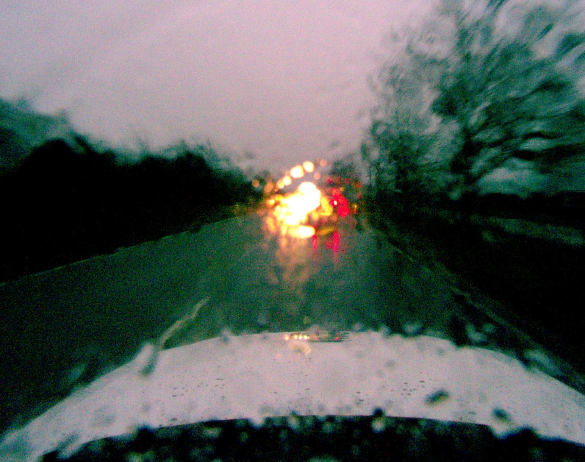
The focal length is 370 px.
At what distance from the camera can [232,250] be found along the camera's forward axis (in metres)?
10.1

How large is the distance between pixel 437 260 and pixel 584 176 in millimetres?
5030

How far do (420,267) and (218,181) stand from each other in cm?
3223

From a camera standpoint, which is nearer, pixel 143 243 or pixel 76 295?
pixel 76 295

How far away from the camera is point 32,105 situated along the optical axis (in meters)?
14.3

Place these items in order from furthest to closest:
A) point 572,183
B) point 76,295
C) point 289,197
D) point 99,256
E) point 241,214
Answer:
point 289,197 > point 241,214 > point 572,183 > point 99,256 > point 76,295

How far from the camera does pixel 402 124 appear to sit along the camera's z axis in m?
26.9

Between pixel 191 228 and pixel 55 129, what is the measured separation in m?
6.65

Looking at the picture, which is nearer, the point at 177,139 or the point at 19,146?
the point at 19,146

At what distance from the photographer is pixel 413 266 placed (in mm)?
7974

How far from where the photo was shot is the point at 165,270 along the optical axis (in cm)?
776

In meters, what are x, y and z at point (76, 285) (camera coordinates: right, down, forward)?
(-3.75, 0.91, 6.81)

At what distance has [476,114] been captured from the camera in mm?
12997

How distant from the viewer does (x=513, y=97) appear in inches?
397

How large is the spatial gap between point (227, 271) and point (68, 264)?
3.71 meters

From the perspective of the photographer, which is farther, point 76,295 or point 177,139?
point 177,139

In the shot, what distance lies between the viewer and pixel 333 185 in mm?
51674

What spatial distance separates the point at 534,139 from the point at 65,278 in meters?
14.7

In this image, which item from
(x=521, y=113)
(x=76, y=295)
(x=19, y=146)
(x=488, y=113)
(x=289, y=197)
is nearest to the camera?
(x=76, y=295)

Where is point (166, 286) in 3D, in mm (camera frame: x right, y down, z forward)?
(-2184, 928, 6743)

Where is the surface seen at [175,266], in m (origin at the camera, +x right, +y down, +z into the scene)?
(-2.45, 0.72, 8.03)

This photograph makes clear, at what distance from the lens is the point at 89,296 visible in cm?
601

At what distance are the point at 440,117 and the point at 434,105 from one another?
0.63 m
